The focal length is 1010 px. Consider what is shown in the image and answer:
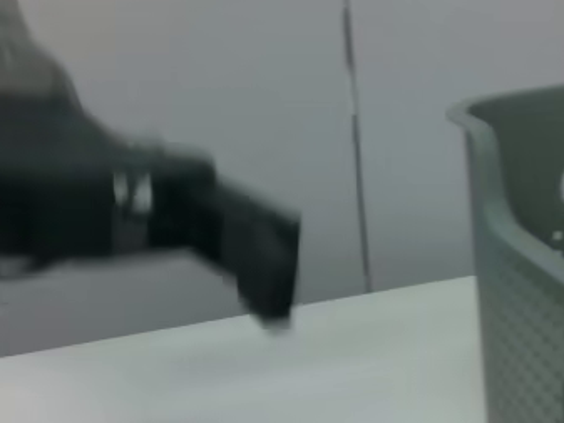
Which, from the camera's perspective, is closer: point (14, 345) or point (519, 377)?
point (519, 377)

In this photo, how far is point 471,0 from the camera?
0.82 metres

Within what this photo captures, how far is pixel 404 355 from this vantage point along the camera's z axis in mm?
674

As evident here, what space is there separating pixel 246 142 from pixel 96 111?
4.84 inches

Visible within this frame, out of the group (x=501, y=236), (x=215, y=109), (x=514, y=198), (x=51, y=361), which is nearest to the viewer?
(x=501, y=236)

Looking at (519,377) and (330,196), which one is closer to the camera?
(519,377)

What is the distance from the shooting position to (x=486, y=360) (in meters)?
0.47

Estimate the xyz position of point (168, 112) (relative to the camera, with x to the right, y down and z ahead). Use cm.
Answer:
(-9.1, -7.9, 82.3)

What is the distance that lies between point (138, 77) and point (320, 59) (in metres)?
0.15

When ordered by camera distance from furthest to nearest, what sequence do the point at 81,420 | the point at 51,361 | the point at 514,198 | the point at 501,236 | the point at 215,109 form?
the point at 215,109, the point at 51,361, the point at 81,420, the point at 514,198, the point at 501,236

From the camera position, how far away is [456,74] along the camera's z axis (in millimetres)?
837

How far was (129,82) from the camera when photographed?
2.668 feet

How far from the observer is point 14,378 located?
70.3cm

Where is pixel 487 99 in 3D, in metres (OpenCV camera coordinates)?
(0.096, -0.052, 0.479)

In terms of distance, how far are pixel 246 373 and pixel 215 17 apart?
0.29 metres

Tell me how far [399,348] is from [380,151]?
0.22 m

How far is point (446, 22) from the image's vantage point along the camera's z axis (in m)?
0.82

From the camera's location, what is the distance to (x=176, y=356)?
70.9 centimetres

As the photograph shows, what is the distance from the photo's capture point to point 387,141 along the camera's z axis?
0.85 m

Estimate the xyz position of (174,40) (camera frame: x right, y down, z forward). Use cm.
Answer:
(-8.4, -13.3, 80.7)

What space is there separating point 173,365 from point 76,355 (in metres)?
0.08

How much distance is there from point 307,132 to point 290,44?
0.239 ft

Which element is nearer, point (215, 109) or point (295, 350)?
point (295, 350)
